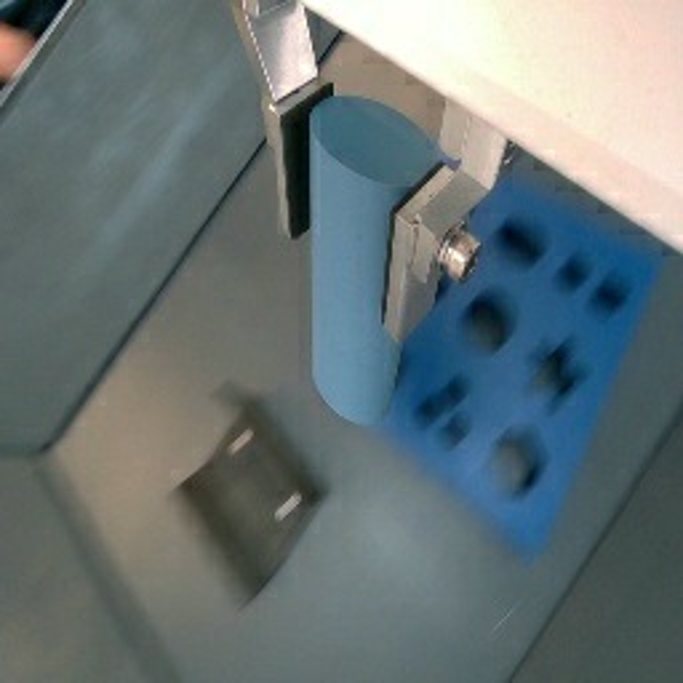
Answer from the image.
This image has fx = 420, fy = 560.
Camera-to-point 617,657 range in centimetres? No need to be exact. Answer in a sentence. Looking through the camera, point 617,657 is about 33 cm away.
Estimate the distance between the camera and the fixture @ 254,494. Use centimetres. No need to be exact. Answer in a sentence. Relative to the camera, the fixture @ 254,494 sits at a depth of 45 cm.
Please tell me the depth of the board @ 521,334 as seen from the camera. Use centimetres. No need to be exact. Answer in a sentence. The estimated depth of the board @ 521,334 from the camera is 38 cm.
In this image, is the floor @ 209,332 over 20 cm away from the camera? Yep
Report the point-to-point distance between the fixture @ 254,494 and point 465,454. Use centimetres. No need to be exact. Answer in a sentence. The distance of the fixture @ 254,494 from point 465,454 is about 22 cm.
What's the range from the camera to point 513,206 in centimetres? No need to be exact. Answer in a sentence. The image puts point 513,206 at a depth of 40 cm.
Looking at this photo, is point 265,270 farther from the camera than point 436,388? Yep
